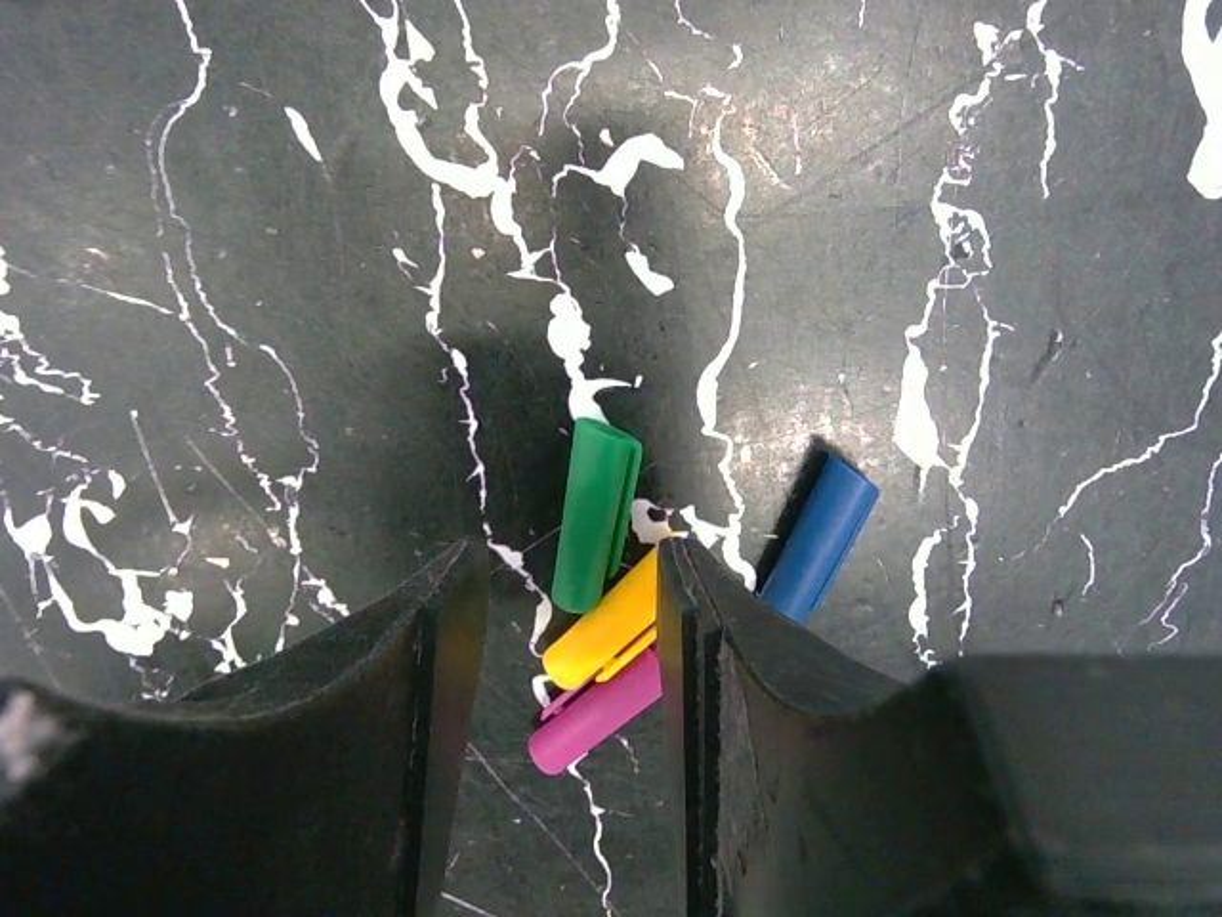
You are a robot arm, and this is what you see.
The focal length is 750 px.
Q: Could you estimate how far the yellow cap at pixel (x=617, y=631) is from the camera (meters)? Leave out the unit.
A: 0.164
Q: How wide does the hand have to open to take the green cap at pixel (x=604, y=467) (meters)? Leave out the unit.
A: 0.014
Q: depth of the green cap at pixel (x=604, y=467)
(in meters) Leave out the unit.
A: 0.150
